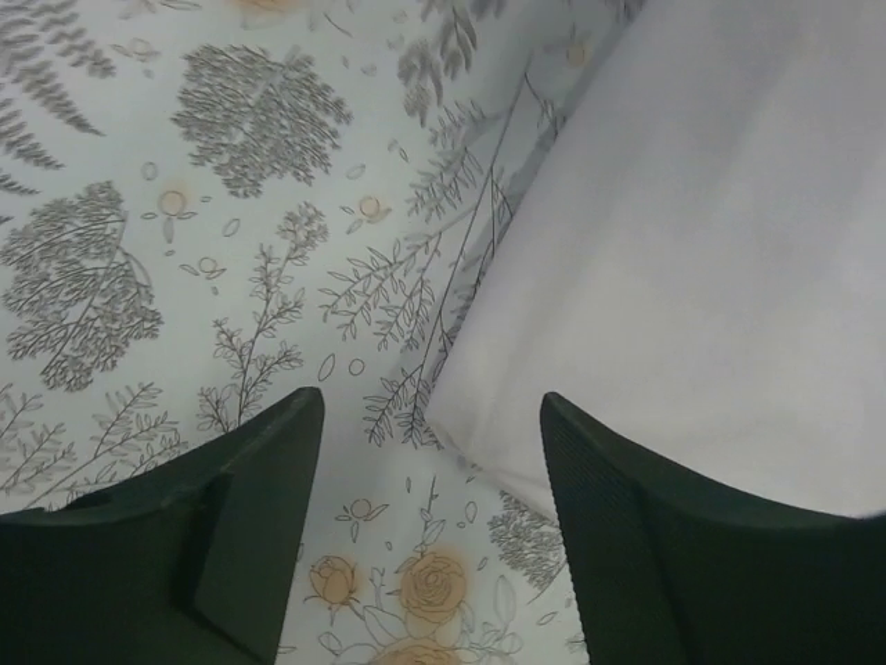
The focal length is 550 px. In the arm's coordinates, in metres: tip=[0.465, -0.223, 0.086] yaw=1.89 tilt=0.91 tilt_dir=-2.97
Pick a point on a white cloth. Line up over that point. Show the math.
White cloth: pixel (684, 283)
Going straight down, the gripper lands at: (399, 386)
Offset right in the image: about 0.124 m
Offset up in the image: about 0.042 m
Image right, in the arm's axes = (cos(yaw), sin(yaw)) = (cos(1.89), sin(1.89)) = (-0.314, 0.949)
Image up, in the arm's axes = (-sin(yaw), cos(yaw)) = (-0.949, -0.314)
Move = offset right * image right + offset up * image up = 0.124 * (-0.314, 0.949) + 0.042 * (-0.949, -0.314) = (-0.079, 0.104) m
Goal = tip + move = (0.465, -0.223) + (-0.079, 0.104) = (0.386, -0.119) m
Distance to move = sqrt((-0.079)^2 + 0.104^2) = 0.131 m
Already lined up (within 0.02 m)? 0.131 >= 0.02, so no
